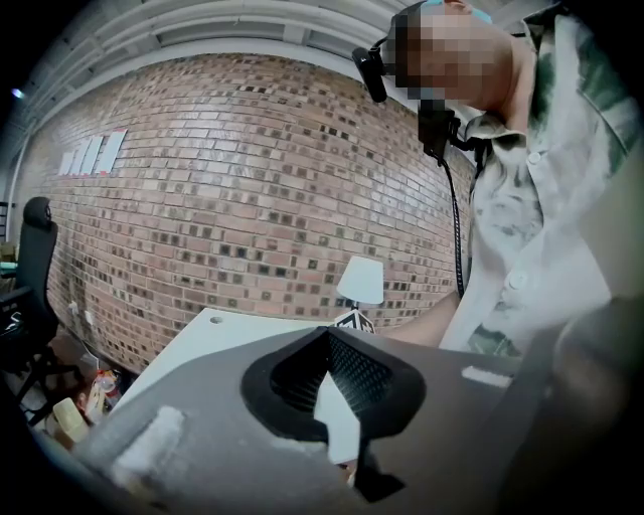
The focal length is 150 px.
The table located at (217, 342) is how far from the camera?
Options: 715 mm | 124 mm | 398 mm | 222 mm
398 mm
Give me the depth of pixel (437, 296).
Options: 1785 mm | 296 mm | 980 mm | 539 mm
980 mm
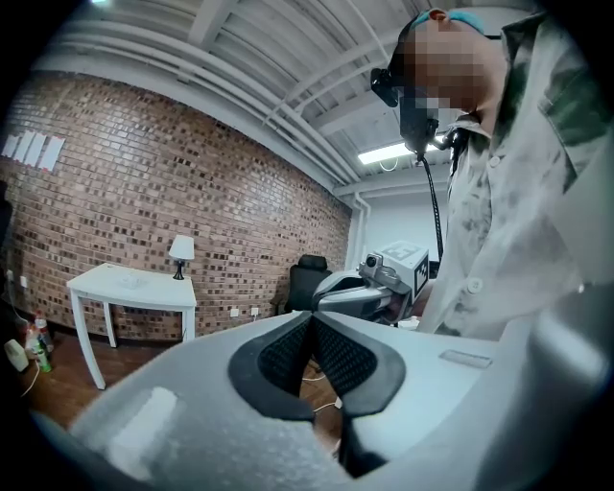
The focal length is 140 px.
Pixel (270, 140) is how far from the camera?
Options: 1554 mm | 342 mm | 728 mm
1554 mm
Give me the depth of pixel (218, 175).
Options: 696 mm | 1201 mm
1201 mm
